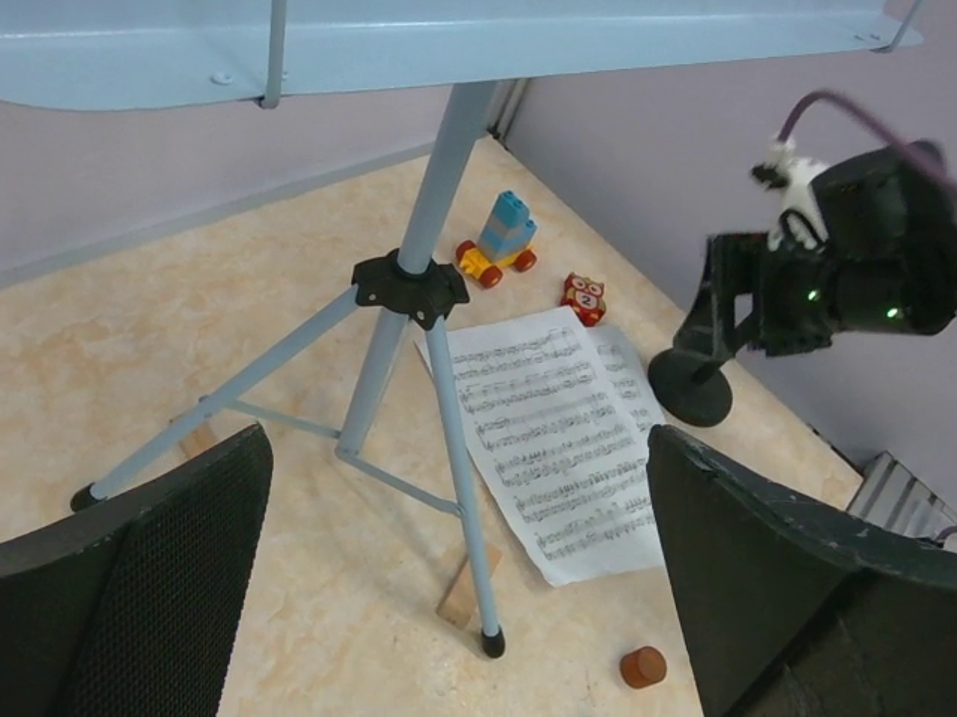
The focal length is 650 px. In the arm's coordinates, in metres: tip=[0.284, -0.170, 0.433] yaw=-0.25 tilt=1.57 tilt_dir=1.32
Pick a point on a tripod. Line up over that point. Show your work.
Tripod: at (413, 284)
Spot straight below the gripper: below the image
Offset right in the image ≈ 0.011 m
Offset up in the image ≈ 0.197 m
Image right, in the arm's axes = (cos(yaw), sin(yaw)) = (cos(-0.25), sin(-0.25)) = (0.969, -0.247)
Image up, in the arm's axes = (-sin(yaw), cos(yaw)) = (0.247, 0.969)
Move = offset right × image right + offset up × image up = 0.011 × (0.969, -0.247) + 0.197 × (0.247, 0.969) = (0.059, 0.188) m
Target = tip + move = (0.284, -0.170) + (0.059, 0.188) = (0.343, 0.018) m
Length of the move = √(0.059² + 0.188²) = 0.197 m
Lined up to begin with (within 0.02 m)? 0.197 ≥ 0.02, so no
